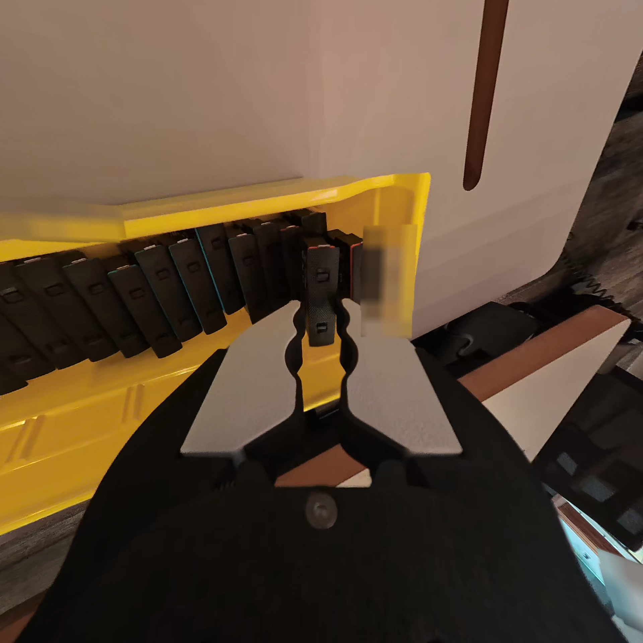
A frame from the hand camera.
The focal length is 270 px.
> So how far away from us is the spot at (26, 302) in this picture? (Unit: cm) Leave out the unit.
12.1
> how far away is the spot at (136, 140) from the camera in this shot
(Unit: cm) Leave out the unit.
13.7
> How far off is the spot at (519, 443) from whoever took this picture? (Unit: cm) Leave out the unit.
42.2
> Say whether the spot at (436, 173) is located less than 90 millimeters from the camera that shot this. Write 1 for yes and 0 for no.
0
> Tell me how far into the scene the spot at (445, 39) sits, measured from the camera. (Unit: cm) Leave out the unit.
16.6
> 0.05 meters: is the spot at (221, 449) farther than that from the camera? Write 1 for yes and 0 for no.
1
